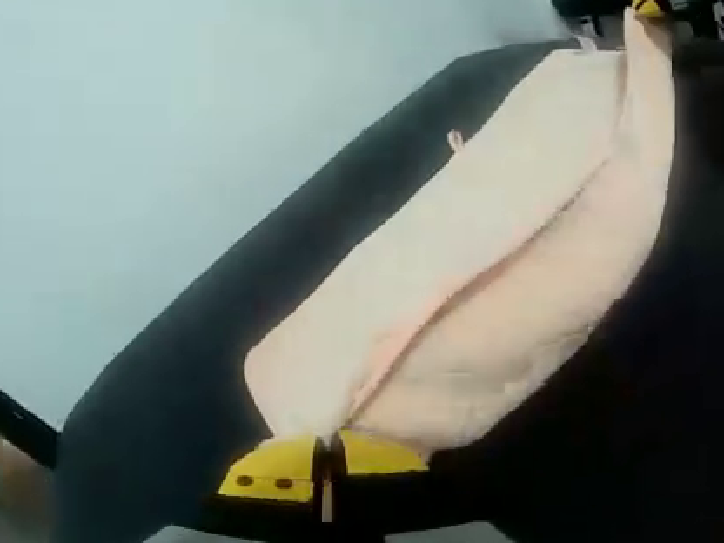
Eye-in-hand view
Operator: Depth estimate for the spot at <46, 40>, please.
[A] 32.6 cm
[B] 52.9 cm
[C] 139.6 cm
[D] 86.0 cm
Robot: [A]
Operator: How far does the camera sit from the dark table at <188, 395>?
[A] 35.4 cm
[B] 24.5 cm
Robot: [A]
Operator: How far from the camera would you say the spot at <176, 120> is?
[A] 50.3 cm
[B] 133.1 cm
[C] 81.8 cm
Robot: [A]
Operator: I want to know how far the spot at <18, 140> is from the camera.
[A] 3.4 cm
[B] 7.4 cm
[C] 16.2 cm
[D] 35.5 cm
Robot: [D]
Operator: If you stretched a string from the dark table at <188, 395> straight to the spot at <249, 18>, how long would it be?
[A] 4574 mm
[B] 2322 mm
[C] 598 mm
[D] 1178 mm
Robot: [C]
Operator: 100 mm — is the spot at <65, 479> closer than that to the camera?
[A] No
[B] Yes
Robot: [A]
